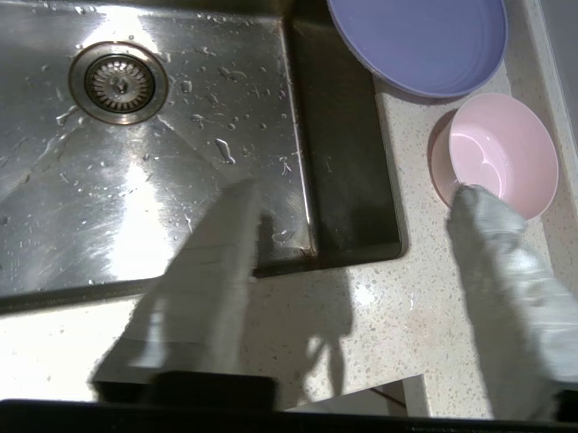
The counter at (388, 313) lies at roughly 0.322 m from the camera.
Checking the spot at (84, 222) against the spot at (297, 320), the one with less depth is the spot at (297, 320).
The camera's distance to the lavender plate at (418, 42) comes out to 0.367 m.
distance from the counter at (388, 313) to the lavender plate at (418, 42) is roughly 0.260 m
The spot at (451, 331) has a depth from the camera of 0.330 m.
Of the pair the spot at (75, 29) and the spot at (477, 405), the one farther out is the spot at (75, 29).
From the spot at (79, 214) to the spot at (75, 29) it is 0.260 m.
